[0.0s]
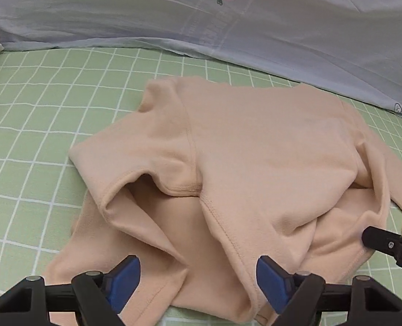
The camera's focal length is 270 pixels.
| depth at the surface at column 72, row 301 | 8 centimetres |
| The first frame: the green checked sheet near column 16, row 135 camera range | 27 centimetres |
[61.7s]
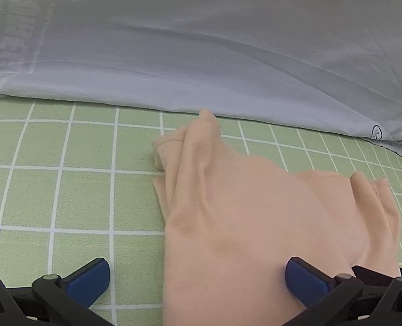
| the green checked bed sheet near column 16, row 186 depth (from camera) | 15 centimetres |
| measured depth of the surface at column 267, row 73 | 28 centimetres |
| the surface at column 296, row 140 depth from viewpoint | 28 centimetres |
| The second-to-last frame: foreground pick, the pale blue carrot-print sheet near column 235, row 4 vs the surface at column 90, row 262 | The surface at column 90, row 262 |
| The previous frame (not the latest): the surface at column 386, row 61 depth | 46 centimetres |
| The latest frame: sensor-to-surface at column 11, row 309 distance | 6 centimetres |
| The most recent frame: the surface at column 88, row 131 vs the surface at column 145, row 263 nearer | The surface at column 145, row 263 |
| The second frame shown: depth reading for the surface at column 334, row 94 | 31 centimetres |
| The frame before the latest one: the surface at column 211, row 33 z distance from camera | 45 centimetres |
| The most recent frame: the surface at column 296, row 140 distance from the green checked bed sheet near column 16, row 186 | 26 centimetres |
